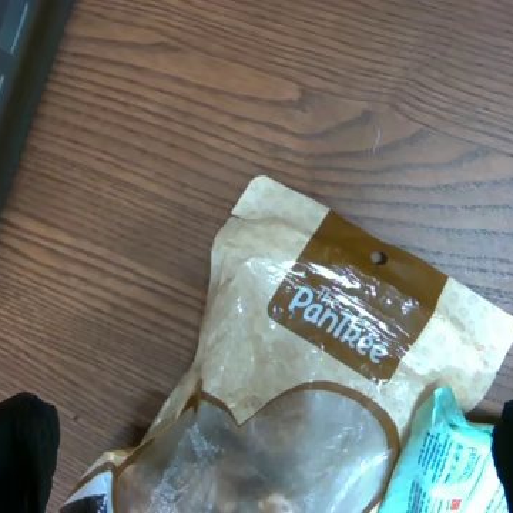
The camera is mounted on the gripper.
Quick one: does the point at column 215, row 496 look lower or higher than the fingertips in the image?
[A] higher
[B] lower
B
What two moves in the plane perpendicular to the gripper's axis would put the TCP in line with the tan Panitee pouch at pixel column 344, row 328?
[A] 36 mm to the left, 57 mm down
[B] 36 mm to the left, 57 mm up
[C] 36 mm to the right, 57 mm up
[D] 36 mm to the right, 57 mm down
D
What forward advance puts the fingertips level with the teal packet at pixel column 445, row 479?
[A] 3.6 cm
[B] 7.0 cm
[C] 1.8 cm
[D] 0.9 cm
B
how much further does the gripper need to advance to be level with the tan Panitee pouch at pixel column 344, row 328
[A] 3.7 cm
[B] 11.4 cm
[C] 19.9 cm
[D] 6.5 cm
B
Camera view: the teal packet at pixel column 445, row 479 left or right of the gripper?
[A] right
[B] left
A
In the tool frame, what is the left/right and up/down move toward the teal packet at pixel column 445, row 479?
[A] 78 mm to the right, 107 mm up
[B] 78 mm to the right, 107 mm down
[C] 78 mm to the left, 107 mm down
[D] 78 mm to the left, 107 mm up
B
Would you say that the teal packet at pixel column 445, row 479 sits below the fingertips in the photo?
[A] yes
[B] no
A
